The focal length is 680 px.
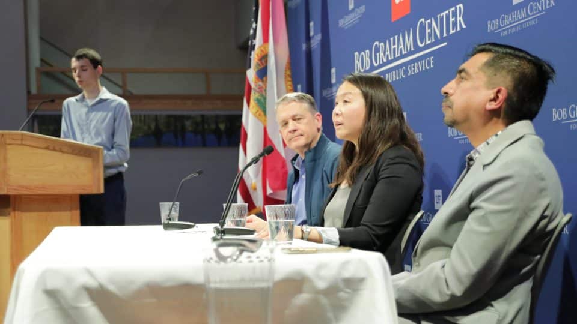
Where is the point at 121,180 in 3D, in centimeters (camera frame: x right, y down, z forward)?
(-110, 12, 445)

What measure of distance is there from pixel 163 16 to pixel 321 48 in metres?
6.51

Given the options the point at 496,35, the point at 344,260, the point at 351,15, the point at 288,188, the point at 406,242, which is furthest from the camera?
the point at 351,15

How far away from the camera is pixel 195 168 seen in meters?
8.13

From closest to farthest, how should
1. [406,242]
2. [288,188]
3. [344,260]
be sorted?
1. [344,260]
2. [406,242]
3. [288,188]

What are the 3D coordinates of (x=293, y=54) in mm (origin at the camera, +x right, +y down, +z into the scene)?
(37, -892, 5605)

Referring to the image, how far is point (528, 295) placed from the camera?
1759mm

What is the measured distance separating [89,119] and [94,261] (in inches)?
130

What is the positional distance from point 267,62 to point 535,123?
2810 mm

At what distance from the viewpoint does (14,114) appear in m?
7.43

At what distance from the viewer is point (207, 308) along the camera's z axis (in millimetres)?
1450

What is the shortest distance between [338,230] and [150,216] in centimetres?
596

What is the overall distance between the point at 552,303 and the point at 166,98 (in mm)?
6227

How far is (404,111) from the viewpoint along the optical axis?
12.1 ft

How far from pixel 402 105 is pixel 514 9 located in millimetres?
1110

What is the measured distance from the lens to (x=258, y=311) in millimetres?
1327

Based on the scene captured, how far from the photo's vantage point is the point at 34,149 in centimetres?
344

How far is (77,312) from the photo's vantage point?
4.59 feet

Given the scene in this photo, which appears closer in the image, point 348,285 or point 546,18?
point 348,285

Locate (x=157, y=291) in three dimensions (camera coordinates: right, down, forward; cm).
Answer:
(-27, 27, 142)

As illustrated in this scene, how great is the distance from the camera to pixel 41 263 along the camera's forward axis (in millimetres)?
1387

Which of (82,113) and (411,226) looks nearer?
(411,226)

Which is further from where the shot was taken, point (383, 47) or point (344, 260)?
point (383, 47)
